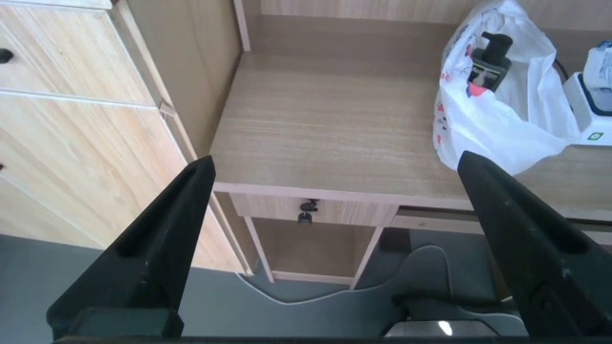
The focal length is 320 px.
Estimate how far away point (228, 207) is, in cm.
72.9
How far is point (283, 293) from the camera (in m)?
1.087
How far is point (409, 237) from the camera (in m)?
1.202
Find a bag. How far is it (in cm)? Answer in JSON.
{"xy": [513, 124], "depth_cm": 40.8}
